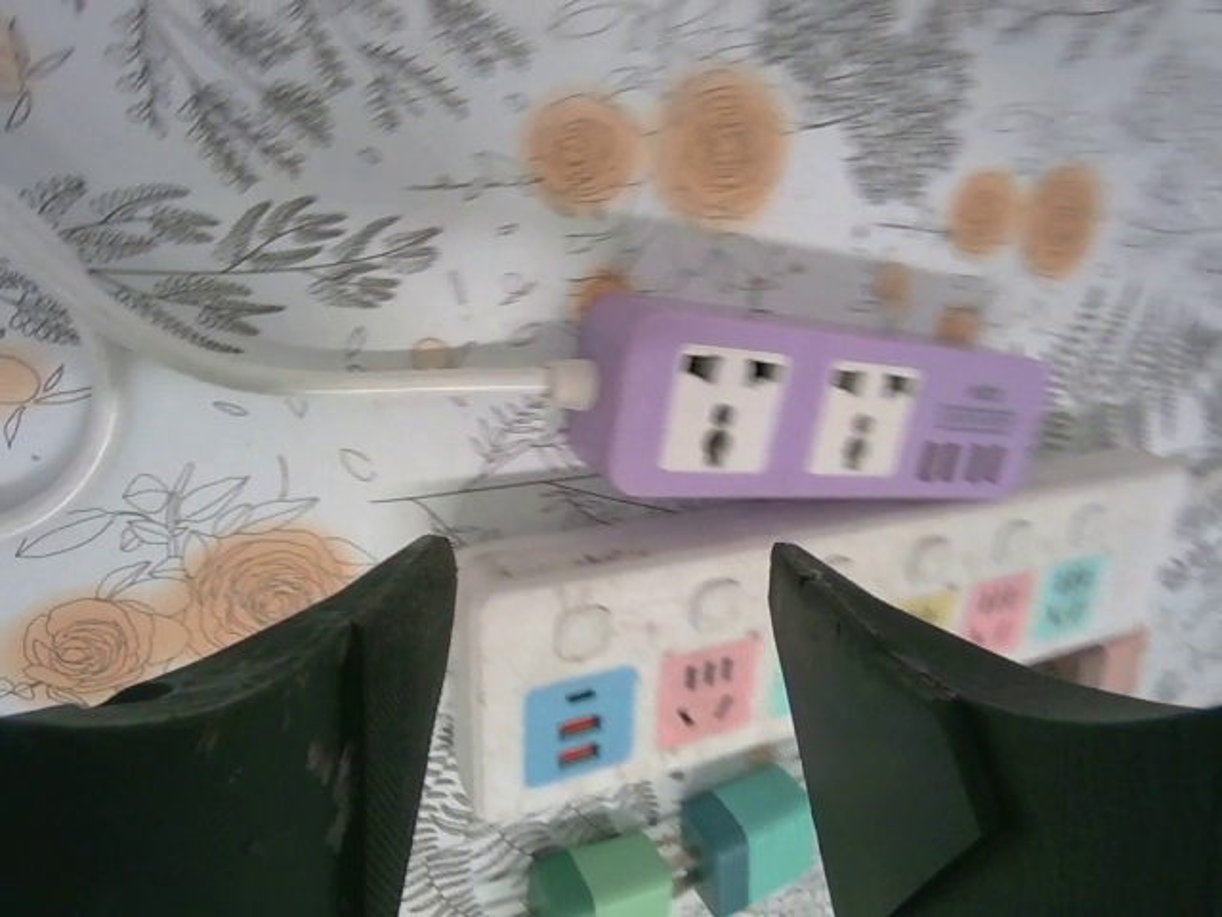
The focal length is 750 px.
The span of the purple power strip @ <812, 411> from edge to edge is 4.9 centimeters.
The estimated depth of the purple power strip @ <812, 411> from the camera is 21.0 centimeters.
